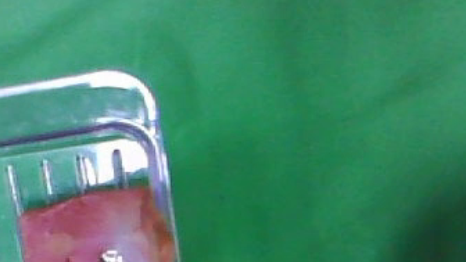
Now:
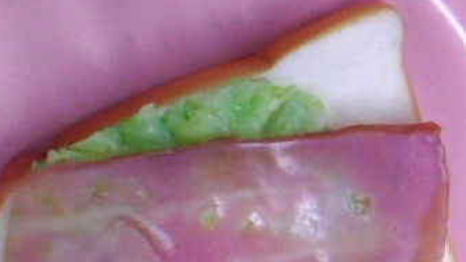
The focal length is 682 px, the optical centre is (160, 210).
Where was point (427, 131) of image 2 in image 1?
out of view
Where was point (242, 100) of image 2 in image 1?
out of view
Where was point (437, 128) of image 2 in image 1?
out of view
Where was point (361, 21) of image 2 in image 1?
out of view
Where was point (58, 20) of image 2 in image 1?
out of view
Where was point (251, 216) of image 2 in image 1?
out of view
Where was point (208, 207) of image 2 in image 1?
out of view
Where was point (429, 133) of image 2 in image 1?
out of view
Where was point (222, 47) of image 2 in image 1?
out of view
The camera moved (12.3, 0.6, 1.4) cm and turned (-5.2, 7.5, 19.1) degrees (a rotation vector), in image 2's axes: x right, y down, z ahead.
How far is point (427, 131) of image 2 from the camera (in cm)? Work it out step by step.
Same point in image 1: out of view, so can't triangulate
Depth: about 18.7 cm
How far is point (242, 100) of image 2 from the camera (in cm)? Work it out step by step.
Same point in image 1: out of view, so can't triangulate
Depth: about 18.2 cm
